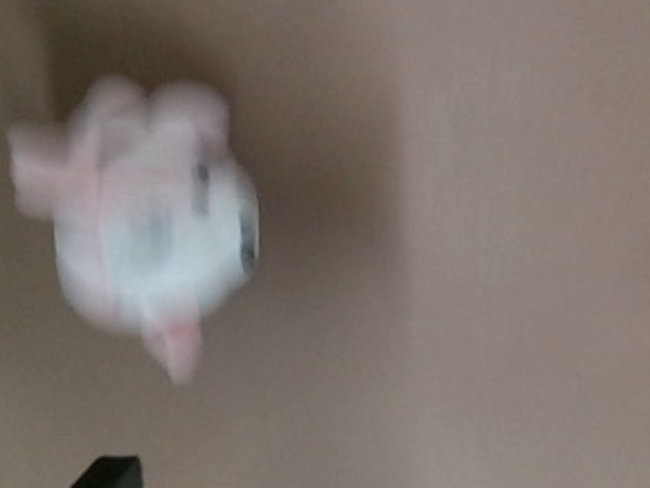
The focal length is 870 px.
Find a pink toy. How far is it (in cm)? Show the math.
Position in the image: (147, 199)
Endpoints: (59, 275), (243, 177)
Size in pixels = √((243 − 59)² + (275 − 177)²) = 208 px
True size ≈ 11.3 cm
Distance = focal length × true size / size in pixels = 870 × 11.3 / 208 = 47.3 cm
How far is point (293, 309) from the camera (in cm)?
69.4
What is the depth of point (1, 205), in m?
0.612
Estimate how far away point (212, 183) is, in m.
0.494
